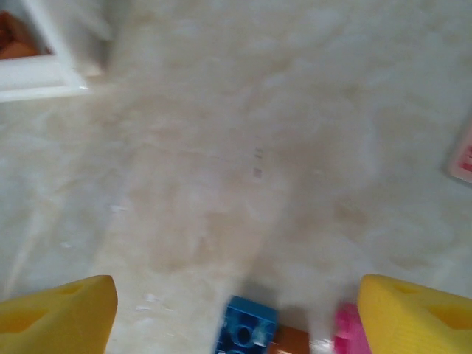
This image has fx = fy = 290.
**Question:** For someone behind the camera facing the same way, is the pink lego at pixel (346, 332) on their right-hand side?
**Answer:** yes

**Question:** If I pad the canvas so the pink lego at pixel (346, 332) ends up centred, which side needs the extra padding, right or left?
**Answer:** right

